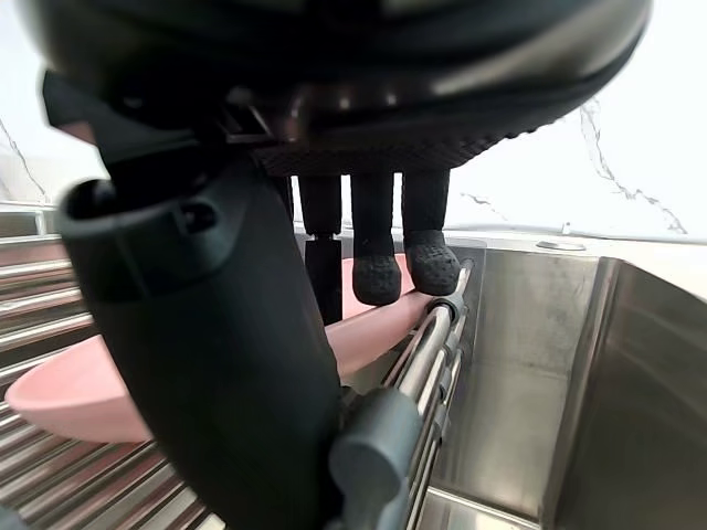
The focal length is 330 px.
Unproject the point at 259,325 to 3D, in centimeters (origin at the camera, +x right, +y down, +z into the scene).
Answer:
(-1.4, 0.8, 4.7)

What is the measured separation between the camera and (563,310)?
20.5cm

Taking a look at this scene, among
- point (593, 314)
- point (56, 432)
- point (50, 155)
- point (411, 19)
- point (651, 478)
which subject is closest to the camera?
point (411, 19)

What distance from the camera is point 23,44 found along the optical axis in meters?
0.581

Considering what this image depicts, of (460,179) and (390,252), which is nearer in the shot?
(390,252)

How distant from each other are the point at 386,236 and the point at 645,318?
133mm

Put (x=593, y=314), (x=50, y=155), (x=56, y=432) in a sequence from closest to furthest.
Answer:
(x=56, y=432) < (x=593, y=314) < (x=50, y=155)

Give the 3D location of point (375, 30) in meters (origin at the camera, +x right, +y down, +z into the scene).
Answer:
(0.002, -0.031, 0.043)

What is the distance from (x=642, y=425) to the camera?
0.501 feet

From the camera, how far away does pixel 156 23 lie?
0.039m

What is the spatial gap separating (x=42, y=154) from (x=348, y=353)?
0.807 m

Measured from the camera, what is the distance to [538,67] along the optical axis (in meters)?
0.048

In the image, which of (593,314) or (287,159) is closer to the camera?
(287,159)

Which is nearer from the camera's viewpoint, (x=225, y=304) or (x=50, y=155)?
(x=225, y=304)

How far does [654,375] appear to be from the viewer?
0.483 ft

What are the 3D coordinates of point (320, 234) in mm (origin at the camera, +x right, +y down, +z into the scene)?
(-16, -13, 132)

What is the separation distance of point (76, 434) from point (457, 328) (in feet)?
0.374

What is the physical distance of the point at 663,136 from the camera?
0.878 feet

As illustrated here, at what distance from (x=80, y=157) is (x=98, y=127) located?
704mm

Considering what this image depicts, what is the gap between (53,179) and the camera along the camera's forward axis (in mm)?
606

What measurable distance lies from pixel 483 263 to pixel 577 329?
68 mm

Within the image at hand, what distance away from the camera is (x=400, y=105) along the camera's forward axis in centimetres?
5.2

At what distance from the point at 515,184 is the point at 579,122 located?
2.73 inches
